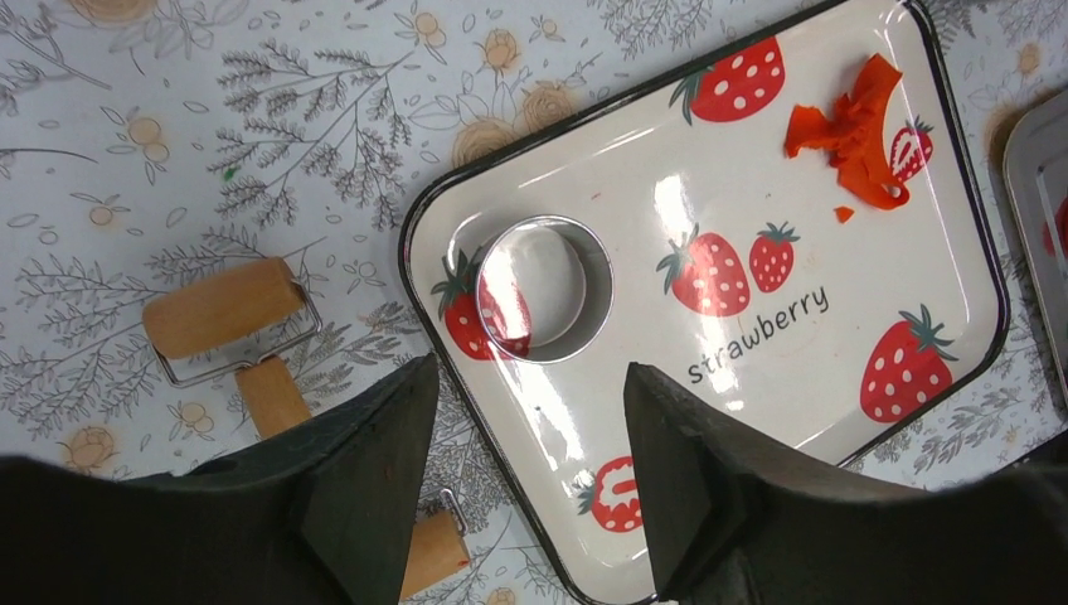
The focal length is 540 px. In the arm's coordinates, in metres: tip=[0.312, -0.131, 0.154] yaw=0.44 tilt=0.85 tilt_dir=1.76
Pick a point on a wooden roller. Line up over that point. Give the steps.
Wooden roller: pixel (205, 315)
Going straight down, the gripper lands at: (462, 330)
Offset right in the picture ≈ -0.112 m
Offset up in the picture ≈ 0.012 m
Picture right, in the arm's axes = (cos(yaw), sin(yaw)) = (cos(0.44), sin(0.44)) = (0.905, 0.426)
Picture up, in the arm's axes = (-sin(yaw), cos(yaw)) = (-0.426, 0.905)
Move = offset right × picture right + offset up × picture up = -0.112 × (0.905, 0.426) + 0.012 × (-0.426, 0.905) = (-0.106, -0.037) m
Target = tip + move = (0.312, -0.131) + (-0.106, -0.037) = (0.206, -0.168) m
Distance to move = √((-0.106)² + (-0.037)²) = 0.112 m
Lined up before moving (within 0.02 m)? 0.112 ≥ 0.02, so no
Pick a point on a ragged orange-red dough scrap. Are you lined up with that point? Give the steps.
Ragged orange-red dough scrap: pixel (846, 135)
Going straight down, the gripper lands at: (462, 330)
Offset right in the picture ≈ 0.226 m
Offset up in the picture ≈ 0.112 m
Picture right, in the arm's axes = (cos(yaw), sin(yaw)) = (cos(0.44), sin(0.44)) = (0.905, 0.426)
Picture up, in the arm's axes = (-sin(yaw), cos(yaw)) = (-0.426, 0.905)
Move = offset right × picture right + offset up × picture up = 0.226 × (0.905, 0.426) + 0.112 × (-0.426, 0.905) = (0.157, 0.198) m
Target = tip + move = (0.312, -0.131) + (0.157, 0.198) = (0.469, 0.067) m
Distance to move = √(0.157² + 0.198²) = 0.253 m
Lined up (within 0.02 m)? 0.253 ≥ 0.02, so no
